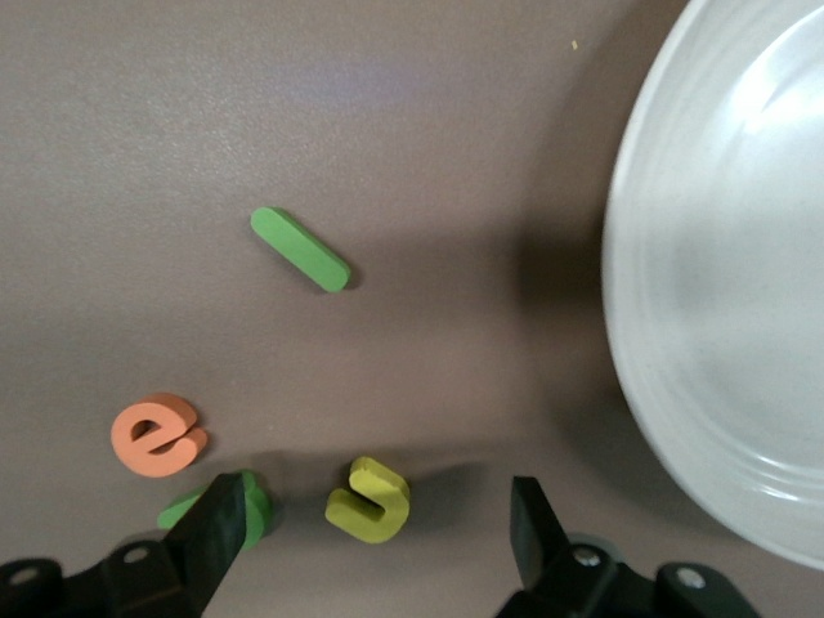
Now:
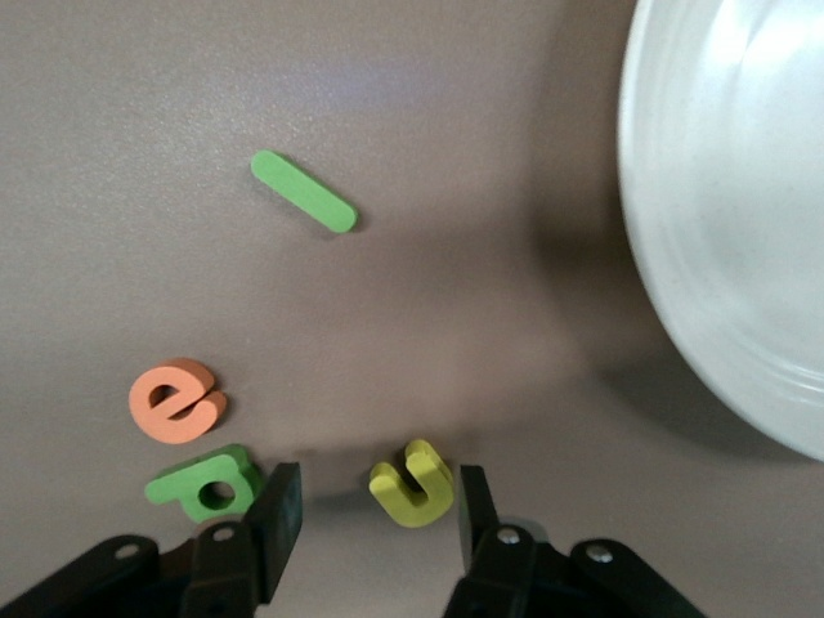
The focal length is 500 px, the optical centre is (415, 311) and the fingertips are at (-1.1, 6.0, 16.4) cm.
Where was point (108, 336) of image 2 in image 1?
[96, 367]
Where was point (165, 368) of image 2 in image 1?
[148, 404]
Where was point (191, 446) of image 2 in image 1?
[169, 479]
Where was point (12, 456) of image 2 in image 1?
out of view
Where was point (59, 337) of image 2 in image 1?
[48, 363]
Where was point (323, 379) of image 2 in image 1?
[303, 423]
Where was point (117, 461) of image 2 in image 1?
[95, 488]
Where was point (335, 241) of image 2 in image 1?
[326, 296]
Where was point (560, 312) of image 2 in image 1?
[528, 355]
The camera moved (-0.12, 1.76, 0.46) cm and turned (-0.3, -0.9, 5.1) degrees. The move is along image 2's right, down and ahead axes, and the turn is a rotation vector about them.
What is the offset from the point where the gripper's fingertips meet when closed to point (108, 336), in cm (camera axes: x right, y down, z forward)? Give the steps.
Same point in image 1: (96, 367)
Lens distortion: small
Without the rotation = (96, 367) rotated by (0.3, 0.9, -5.1) degrees = (113, 391)
Disparity in y = 391 − 336 = 55 px
Pixels from centre = 391 − 311 = 80 px
Depth = (focal length × move down − pixels from centre × move ahead) / disparity = (500 × 1.76 − 80 × 0.46) / 55 = (880 − 36.8) / 55 = 843.2 / 55 = 15.3 cm
Right of the camera = (x − centre x) × depth / focal length = (108 − 415) × 15.3 / 500 = -9.4 cm
Down from the camera = (y − centre y) × depth / focal length = (336 − 311) × 15.3 / 500 = 0.8 cm
From the fingertips = (right, down, depth) − fingertips = (-9.4, 0.8, 15.3) − (-1.1, 6.0, 16.4) = (-8.3, -5.2, -1.1) cm
If I closed now, would that point be between the fingertips? no
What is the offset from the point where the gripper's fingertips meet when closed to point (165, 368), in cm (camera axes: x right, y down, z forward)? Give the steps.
Same point in image 1: (148, 404)
Lens distortion: small
Without the rotation = (148, 404) rotated by (0.3, 0.9, -5.1) degrees = (167, 423)
Disparity in y = 423 − 368 = 55 px
Pixels from centre = 423 − 311 = 112 px
Depth = (focal length × move down − pixels from centre × move ahead) / disparity = (500 × 1.76 − 112 × 0.46) / 55 = (880 − 51.52) / 55 = 828.48 / 55 = 15.1 cm
Right of the camera = (x − centre x) × depth / focal length = (165 − 415) × 15.1 / 500 = -7.5 cm
Down from the camera = (y − centre y) × depth / focal length = (368 − 311) × 15.1 / 500 = 1.7 cm
From the fingertips = (right, down, depth) − fingertips = (-7.5, 1.7, 15.1) − (-1.1, 6.0, 16.4) = (-6.4, -4.3, -1.3) cm
If I closed now, would that point be between the fingertips? no
